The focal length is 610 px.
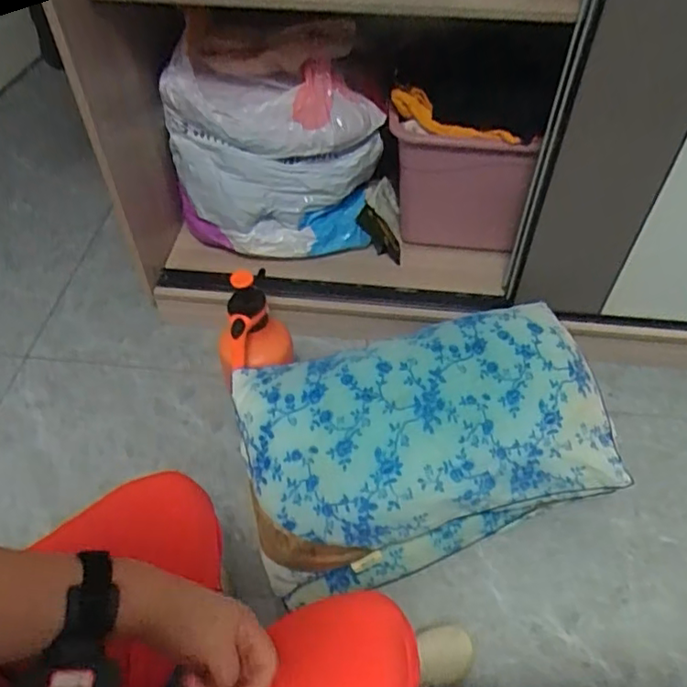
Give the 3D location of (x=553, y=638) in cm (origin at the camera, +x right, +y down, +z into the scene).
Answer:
(36.0, 50.5, 104.9)

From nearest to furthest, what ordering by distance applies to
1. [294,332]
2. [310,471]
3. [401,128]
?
[310,471], [401,128], [294,332]

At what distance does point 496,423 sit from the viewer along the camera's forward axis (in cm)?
104.8

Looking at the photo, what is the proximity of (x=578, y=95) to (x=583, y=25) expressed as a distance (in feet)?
0.36

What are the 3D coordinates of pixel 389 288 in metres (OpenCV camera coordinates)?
(0.112, -0.132, 1.482)

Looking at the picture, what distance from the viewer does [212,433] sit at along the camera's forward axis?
1347 mm

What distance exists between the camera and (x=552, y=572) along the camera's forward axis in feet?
3.69

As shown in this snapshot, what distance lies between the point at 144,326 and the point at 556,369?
1.05 meters

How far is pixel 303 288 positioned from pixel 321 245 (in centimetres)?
12.1

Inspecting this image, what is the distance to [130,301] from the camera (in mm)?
1594

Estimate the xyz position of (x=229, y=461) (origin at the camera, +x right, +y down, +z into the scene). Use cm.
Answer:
(-24.4, 25.1, 130.7)

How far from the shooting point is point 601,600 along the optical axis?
108.8 cm

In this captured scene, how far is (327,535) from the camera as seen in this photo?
995mm

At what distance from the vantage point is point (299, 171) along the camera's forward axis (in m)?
1.39

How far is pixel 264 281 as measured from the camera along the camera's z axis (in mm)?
1476

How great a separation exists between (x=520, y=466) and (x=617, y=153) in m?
0.54

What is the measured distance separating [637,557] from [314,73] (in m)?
1.21

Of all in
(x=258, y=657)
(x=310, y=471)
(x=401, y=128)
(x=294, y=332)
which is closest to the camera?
(x=258, y=657)

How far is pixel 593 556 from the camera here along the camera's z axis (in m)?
1.14

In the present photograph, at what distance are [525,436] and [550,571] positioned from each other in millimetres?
277

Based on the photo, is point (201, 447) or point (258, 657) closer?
point (258, 657)

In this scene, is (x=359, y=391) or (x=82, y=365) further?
(x=82, y=365)

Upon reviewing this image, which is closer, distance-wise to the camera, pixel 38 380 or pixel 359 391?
pixel 359 391
